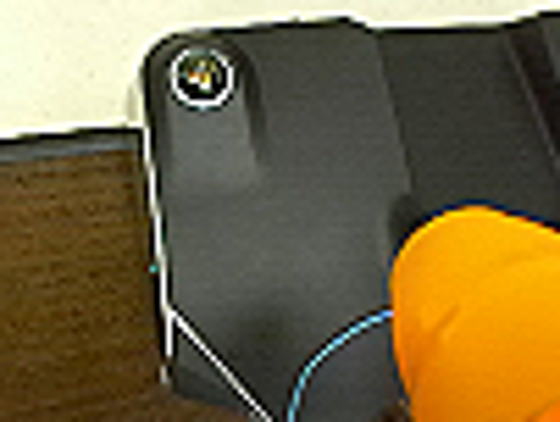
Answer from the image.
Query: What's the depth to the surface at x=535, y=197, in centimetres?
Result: That's 49.6cm.
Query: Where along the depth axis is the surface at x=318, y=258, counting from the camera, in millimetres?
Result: About 419mm.
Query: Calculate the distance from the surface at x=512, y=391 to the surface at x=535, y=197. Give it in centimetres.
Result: The distance is about 44.1cm.
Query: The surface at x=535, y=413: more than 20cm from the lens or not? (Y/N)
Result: N
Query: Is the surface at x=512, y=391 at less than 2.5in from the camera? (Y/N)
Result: N
